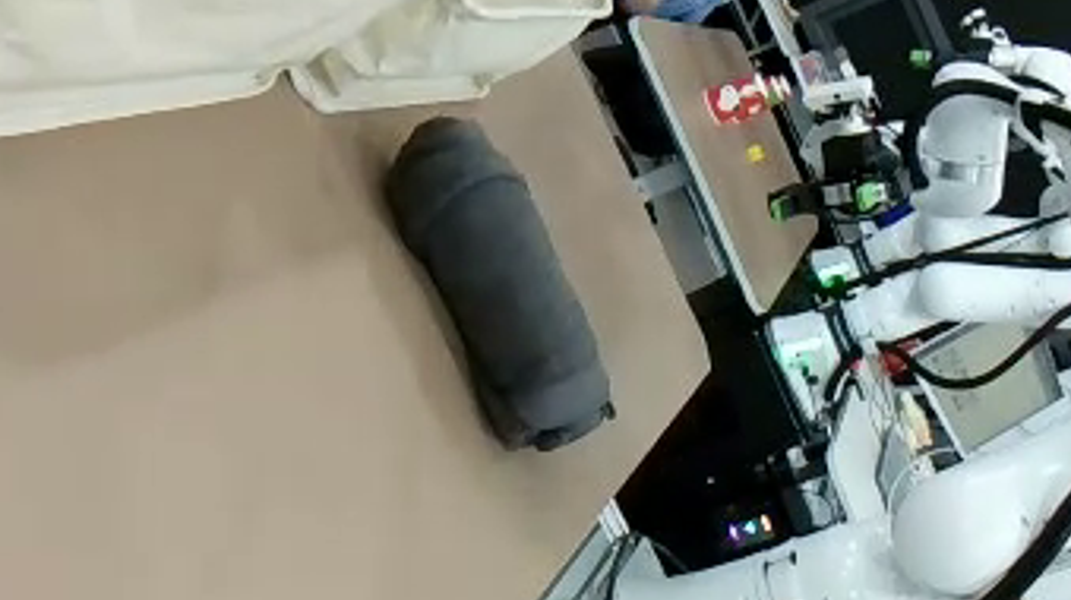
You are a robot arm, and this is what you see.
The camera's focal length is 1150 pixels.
How far away does the dark grey towel seen at (x=462, y=210) sit from the point where this was shot, in centimeters? Tell me briefly.
Answer:
About 65.6 cm from the camera.
Can the hand, opened 3 cm, get around the dark grey towel seen at (x=462, y=210)? Answer yes or no.
Answer:
no
How long is the dark grey towel seen at (x=462, y=210), in centimeters? Answer in a sentence.
Answer:
It's about 21.4 cm long.
